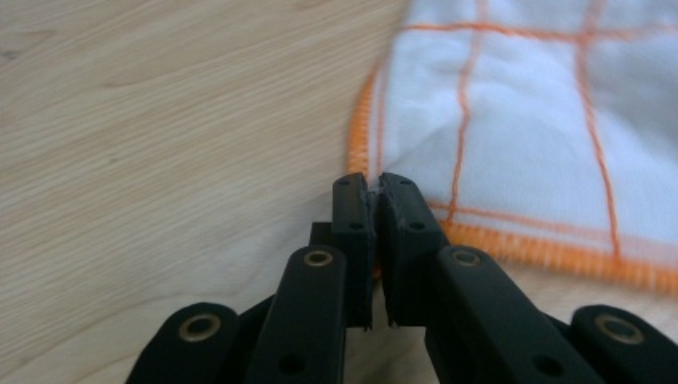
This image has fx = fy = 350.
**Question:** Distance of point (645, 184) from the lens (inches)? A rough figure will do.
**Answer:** Seen from the camera, point (645, 184) lies at a depth of 4 inches.

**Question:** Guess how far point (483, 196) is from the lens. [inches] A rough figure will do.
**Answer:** Along the camera's viewing axis, point (483, 196) is 4 inches out.

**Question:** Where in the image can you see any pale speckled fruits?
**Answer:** I can't find the pale speckled fruits in this picture.

